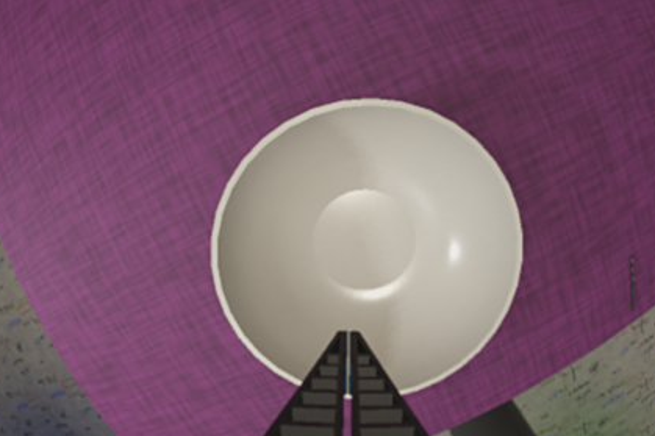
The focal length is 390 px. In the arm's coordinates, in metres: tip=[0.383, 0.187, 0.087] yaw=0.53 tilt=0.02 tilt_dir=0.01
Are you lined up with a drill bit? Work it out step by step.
Drill bit: pixel (632, 283)
Where the gripper would land: (345, 254)
Offset right in the picture ≈ 0.231 m
Offset up in the picture ≈ -0.030 m
Picture right, in the arm's axes = (cos(yaw), sin(yaw)) = (cos(0.53), sin(0.53)) = (0.863, 0.506)
Picture up, in the arm's axes = (-sin(yaw), cos(yaw)) = (-0.506, 0.863)
Move = offset right × picture right + offset up × picture up = 0.231 × (0.863, 0.506) + (-0.030) × (-0.506, 0.863) = (0.215, 0.091) m
New position = tip + move = (0.383, 0.187) + (0.215, 0.091) = (0.598, 0.278) m
Distance to move = √(0.215² + 0.091²) = 0.233 m
Lined up (within 0.02 m)? 0.233 ≥ 0.02, so no
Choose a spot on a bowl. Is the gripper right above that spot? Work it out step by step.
Bowl: pixel (368, 241)
Where the gripper would land: (345, 254)
Offset right in the picture ≈ 0.014 m
Offset up in the picture ≈ 0.009 m
Picture right, in the arm's axes = (cos(yaw), sin(yaw)) = (cos(0.53), sin(0.53)) = (0.863, 0.506)
Picture up, in the arm's axes = (-sin(yaw), cos(yaw)) = (-0.506, 0.863)
Move = offset right × picture right + offset up × picture up = 0.014 × (0.863, 0.506) + 0.009 × (-0.506, 0.863) = (0.008, 0.015) m
New position = tip + move = (0.383, 0.187) + (0.008, 0.015) = (0.391, 0.202) m
Distance to move = √(0.008² + 0.015²) = 0.017 m
Lined up (within 0.02 m)? 0.017 < 0.02, so yes
